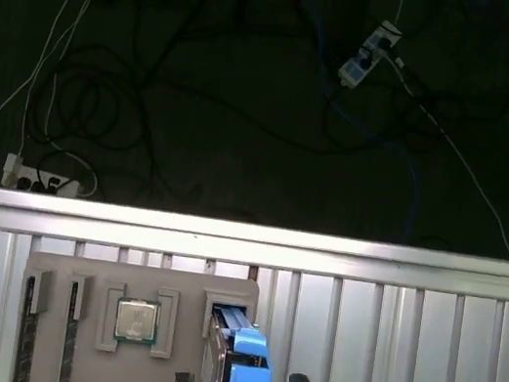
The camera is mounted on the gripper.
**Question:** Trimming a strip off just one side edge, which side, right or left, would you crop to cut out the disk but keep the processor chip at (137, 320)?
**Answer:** right

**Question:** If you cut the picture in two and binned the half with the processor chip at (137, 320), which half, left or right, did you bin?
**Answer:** left

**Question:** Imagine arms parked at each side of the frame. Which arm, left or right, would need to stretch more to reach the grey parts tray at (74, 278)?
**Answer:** right

